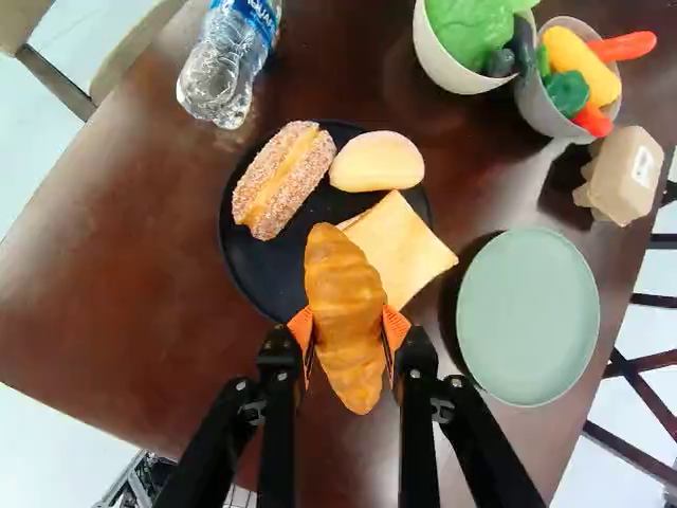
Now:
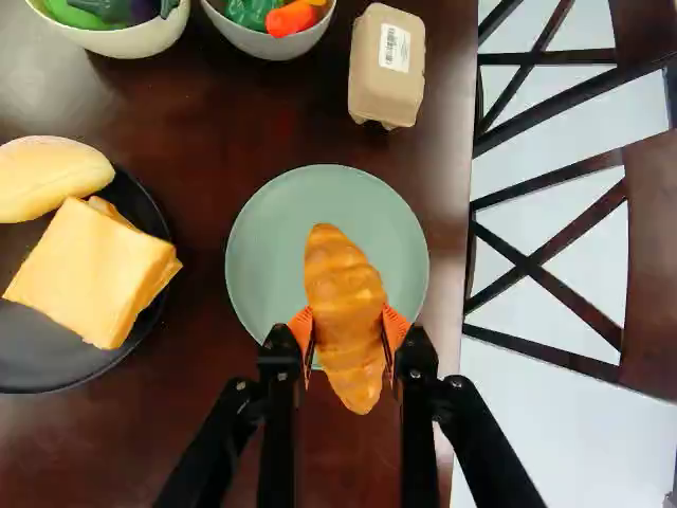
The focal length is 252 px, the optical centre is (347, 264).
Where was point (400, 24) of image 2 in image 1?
[650, 150]
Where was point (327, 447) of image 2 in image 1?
hidden
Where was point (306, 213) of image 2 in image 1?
[523, 264]
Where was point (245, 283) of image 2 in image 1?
[466, 303]
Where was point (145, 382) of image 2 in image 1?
hidden
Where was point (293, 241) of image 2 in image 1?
[506, 283]
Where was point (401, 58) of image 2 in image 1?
[646, 176]
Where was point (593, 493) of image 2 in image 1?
out of view
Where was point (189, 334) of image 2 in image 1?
hidden
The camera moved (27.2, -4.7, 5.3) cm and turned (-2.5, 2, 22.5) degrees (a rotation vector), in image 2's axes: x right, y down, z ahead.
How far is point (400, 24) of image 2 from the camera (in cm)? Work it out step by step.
In image 1: (650, 150)
Lens distortion: too large to triangulate
Depth ≈ 30.6 cm
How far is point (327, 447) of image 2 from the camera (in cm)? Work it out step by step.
In image 1: hidden, so can't triangulate
Depth ≈ 30.9 cm
